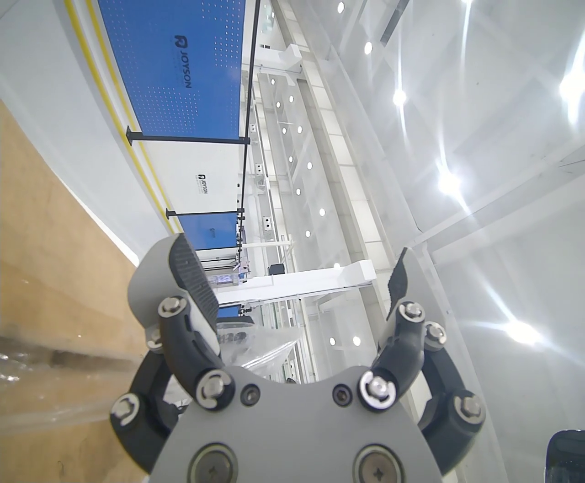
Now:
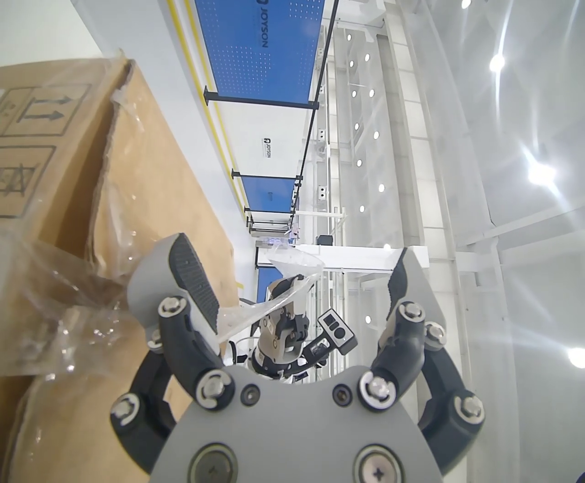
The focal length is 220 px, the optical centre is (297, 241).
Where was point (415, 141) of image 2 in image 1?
[344, 168]
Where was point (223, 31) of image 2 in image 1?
[143, 73]
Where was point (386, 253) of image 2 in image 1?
[337, 271]
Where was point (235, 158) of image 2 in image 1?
[168, 197]
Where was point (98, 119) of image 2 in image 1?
moved
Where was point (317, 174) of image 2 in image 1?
[260, 206]
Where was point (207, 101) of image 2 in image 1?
[131, 141]
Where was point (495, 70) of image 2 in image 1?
[398, 103]
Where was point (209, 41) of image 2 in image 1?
[129, 82]
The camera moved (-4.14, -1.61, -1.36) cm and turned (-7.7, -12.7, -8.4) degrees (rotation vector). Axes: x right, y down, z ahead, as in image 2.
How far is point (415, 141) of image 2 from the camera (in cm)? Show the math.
Match in image 1: (344, 168)
Lens distortion: small
Corrected for the turn = (344, 168) rotated by (7.7, 12.7, 8.4) degrees = (417, 138)
Parallax in y = 138 - 141 = -3 px, too small to triangulate
Estimated depth: about 522.2 cm
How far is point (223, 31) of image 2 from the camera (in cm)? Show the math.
Match in image 1: (143, 73)
Lens distortion: too large to triangulate
Estimated depth: about 160.9 cm
